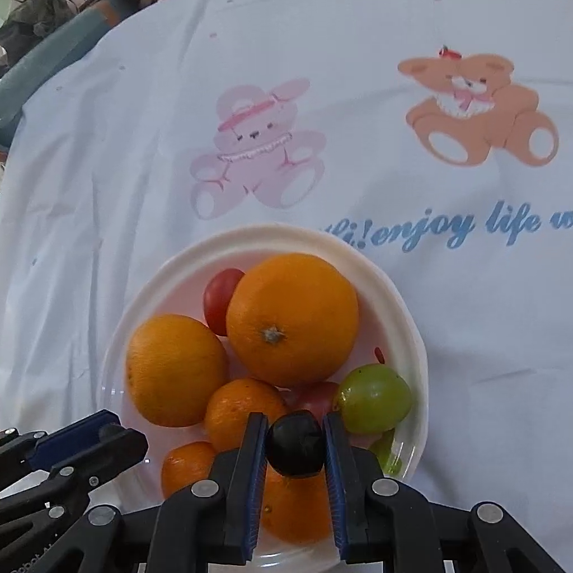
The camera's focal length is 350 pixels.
<question>Measured against the white cloth located at (525, 313), does the orange located at (291, 320) sit left or right in the frame?</question>
<answer>Left</answer>
<question>Which direction, right or left, gets the orange located at (291, 320) over to the white plate located at (388, 328)?</question>
<answer>Right</answer>
<question>From this view, does the orange located at (291, 320) appear narrower than 10 cm?</question>
<answer>Yes</answer>
<question>The white cloth located at (525, 313) is the destination. Which way should the green fruit located at (372, 399) be pushed: left or right?</question>
<answer>Right</answer>
